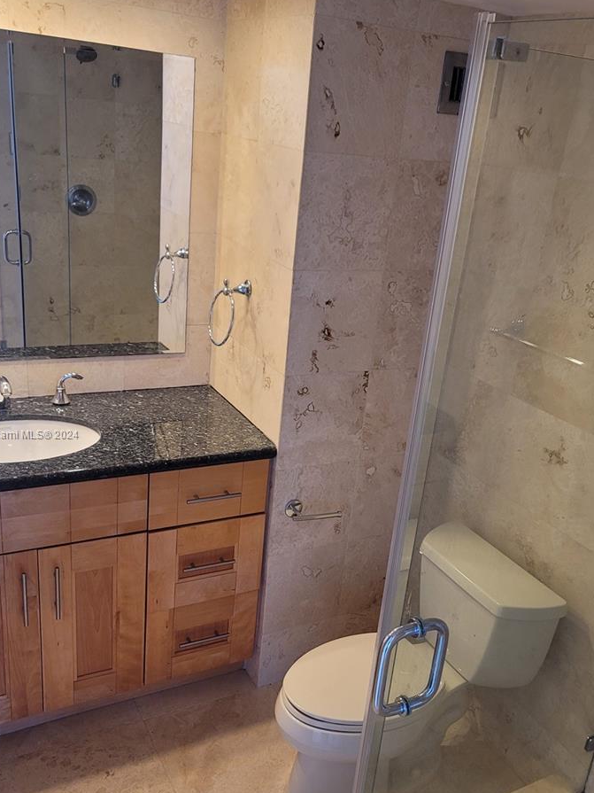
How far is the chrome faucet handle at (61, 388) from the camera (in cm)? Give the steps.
Edge pixels: (74, 372), (56, 406)
Actual size ≈ 12.7 cm
Apparent size = √((74 - 56)² + (406 - 372)²) = 38 px
Focal length ≈ 770 px
Distance from the camera = focal length · actual size / apparent size = 770 · 12.7 / 38 = 257.3 cm
